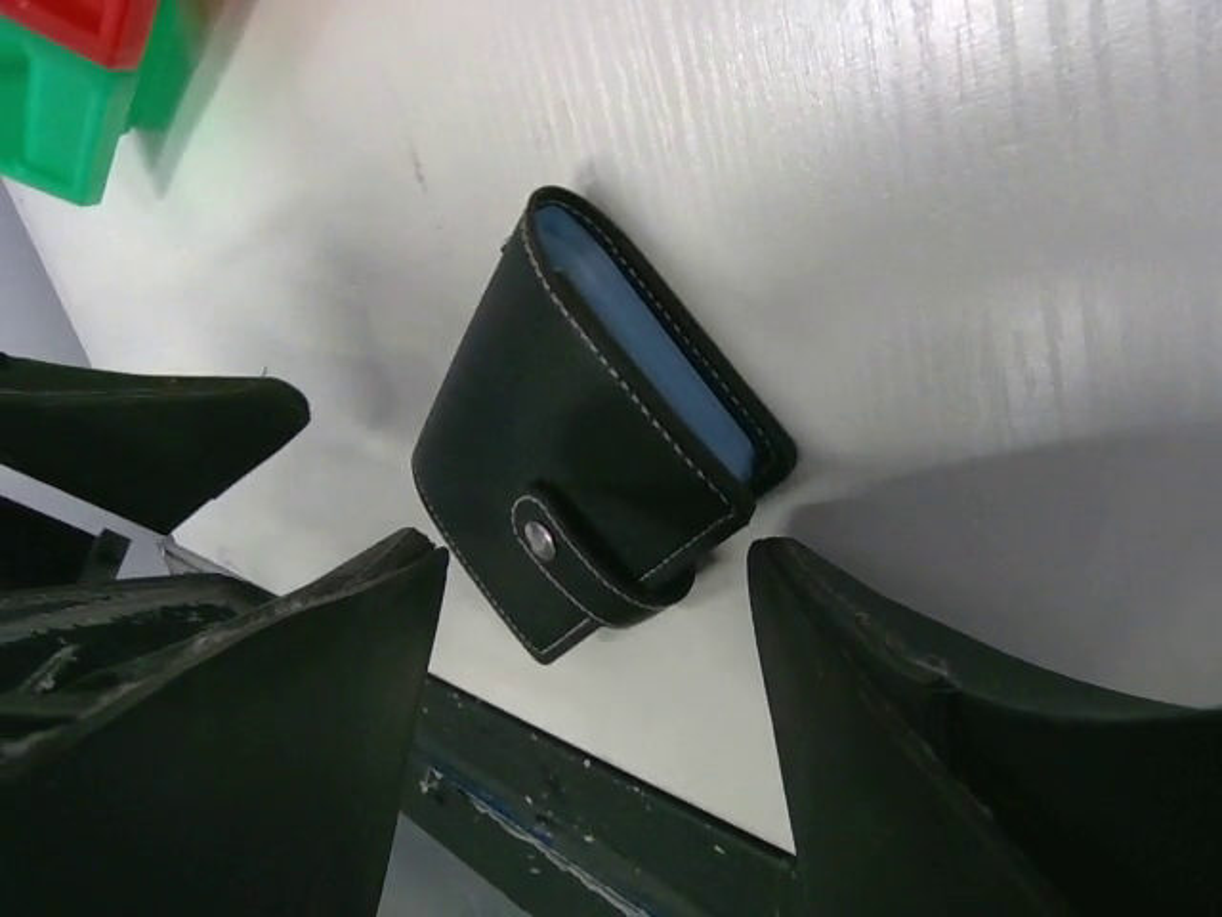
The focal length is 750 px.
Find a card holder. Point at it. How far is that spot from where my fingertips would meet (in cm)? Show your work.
Where the fingertips would meet: at (604, 549), depth ~ 14.9 cm
Card holder: at (596, 447), depth ~ 15.0 cm
Forward = object depth - fingertip depth = 15.0 - 14.9 = 0.1 cm
Right of the fingertips ~ -0.2 cm
Down from the fingertips ~ -2.0 cm
Straight-line distance = sqrt(forward**2 + right**2 + down**2) = sqrt(0.1**2 + (-0.2)**2 + (-2.0)**2) = 2.0 cm
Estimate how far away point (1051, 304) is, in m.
0.105
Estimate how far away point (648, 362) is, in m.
0.140
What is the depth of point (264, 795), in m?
0.072
